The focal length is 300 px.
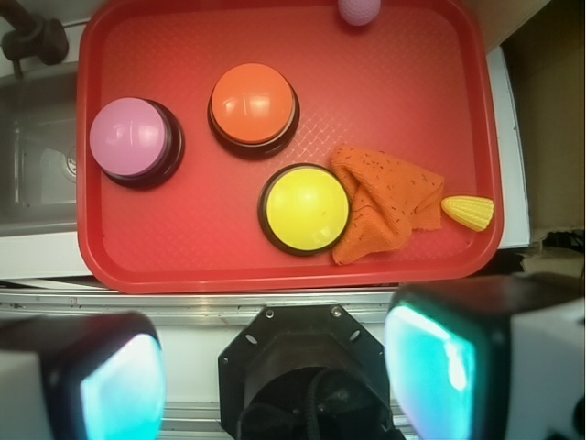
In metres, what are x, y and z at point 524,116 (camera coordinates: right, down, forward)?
(0.272, -0.119, 0.310)

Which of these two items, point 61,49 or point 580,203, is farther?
point 61,49

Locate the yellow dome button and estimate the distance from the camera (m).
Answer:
[305,208], 0.256 m

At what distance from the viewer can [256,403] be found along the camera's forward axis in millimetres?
197

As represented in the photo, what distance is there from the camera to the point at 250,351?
26.3 centimetres

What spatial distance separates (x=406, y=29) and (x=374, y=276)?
0.26m

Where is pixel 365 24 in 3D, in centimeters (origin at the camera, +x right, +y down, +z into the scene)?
(8.9, -20.4, 29.5)

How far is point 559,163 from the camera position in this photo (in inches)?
10.69

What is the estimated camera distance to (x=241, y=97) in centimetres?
25.7

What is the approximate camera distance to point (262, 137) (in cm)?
26.0

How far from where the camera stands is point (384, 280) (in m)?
0.28

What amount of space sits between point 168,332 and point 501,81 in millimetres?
432

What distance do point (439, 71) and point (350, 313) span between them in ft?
0.85

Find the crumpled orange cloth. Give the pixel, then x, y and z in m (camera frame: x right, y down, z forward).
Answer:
(385, 203), at (0.088, -0.018, 0.249)

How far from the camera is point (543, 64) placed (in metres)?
0.28

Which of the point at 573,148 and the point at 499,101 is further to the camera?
the point at 499,101

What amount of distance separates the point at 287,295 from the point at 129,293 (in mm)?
151

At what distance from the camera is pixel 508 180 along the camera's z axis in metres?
0.30
